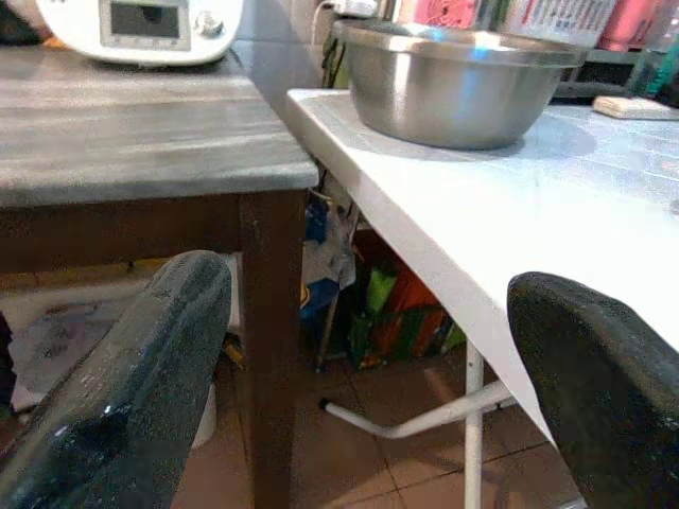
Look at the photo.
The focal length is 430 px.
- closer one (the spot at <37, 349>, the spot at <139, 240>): spot at <139, 240>
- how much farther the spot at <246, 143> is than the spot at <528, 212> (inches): 2.2
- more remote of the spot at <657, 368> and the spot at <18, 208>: spot at <18, 208>
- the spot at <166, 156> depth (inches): 13.8
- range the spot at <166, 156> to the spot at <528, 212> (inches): 11.7
